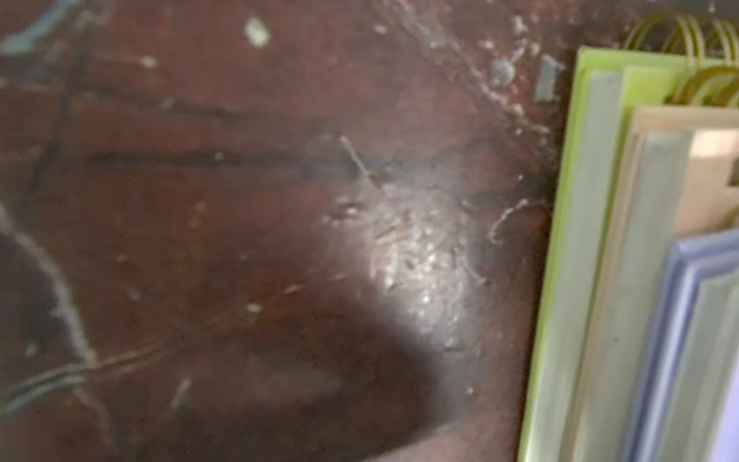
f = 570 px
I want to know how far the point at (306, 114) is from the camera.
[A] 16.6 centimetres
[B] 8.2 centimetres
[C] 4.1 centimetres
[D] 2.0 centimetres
B
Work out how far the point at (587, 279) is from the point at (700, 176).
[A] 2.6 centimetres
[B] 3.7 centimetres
A
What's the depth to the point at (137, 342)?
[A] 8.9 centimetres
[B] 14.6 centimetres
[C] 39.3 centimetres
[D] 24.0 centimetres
A
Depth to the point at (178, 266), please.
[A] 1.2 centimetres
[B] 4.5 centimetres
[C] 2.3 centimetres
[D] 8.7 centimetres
D
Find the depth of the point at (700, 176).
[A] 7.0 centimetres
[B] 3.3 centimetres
A
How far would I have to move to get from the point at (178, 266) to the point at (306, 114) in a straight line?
2.6 centimetres
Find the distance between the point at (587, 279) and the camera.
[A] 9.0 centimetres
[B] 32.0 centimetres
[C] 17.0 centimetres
A
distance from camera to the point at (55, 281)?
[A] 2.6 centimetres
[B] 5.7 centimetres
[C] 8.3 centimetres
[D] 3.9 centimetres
C
